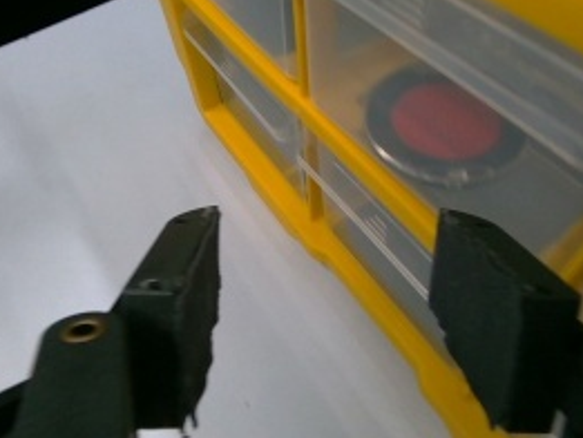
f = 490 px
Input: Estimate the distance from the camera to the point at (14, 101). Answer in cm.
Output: 40.8 centimetres
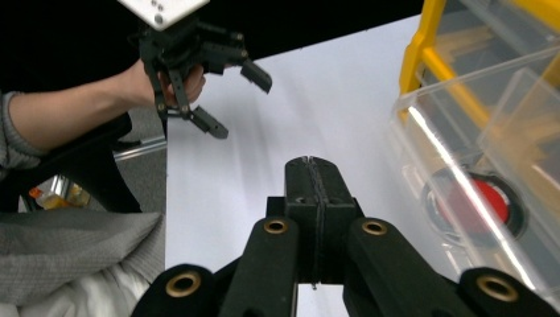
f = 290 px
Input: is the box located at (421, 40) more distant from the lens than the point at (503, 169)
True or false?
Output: true
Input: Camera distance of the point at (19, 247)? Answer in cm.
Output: 37.9 centimetres
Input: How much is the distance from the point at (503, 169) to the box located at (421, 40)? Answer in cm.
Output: 14.8 centimetres
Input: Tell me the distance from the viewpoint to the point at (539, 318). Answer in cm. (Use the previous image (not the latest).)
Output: 6.8 centimetres
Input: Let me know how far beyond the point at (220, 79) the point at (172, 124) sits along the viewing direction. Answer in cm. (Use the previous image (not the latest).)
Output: 5.4 centimetres
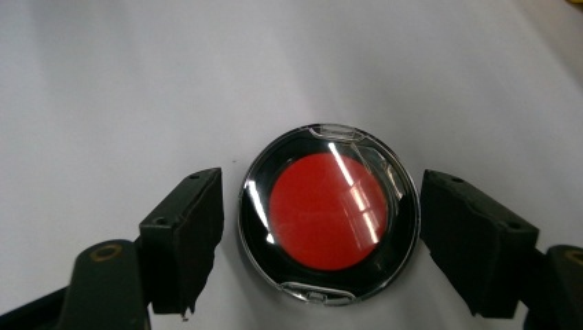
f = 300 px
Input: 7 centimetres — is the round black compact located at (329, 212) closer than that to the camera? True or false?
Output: false
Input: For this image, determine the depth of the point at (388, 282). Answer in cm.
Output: 9.9 centimetres
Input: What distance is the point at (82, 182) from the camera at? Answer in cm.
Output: 11.9 centimetres
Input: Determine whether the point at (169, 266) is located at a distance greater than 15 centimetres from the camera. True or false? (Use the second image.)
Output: true
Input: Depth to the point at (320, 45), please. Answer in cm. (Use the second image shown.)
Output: 51.9 centimetres
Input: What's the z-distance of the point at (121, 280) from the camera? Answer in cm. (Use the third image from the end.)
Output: 30.5 centimetres
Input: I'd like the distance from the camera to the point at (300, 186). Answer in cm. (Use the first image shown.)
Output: 29.3 centimetres
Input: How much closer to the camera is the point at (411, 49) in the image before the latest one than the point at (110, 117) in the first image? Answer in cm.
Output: 7.6 centimetres
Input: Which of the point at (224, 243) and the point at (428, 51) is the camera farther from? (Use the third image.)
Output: the point at (428, 51)
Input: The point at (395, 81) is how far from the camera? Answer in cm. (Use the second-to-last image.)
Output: 44.2 centimetres
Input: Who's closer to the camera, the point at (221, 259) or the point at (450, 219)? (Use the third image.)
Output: the point at (450, 219)
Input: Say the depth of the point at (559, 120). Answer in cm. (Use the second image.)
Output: 17.9 centimetres
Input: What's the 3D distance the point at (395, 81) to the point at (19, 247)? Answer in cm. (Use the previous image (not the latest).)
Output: 57.9 centimetres
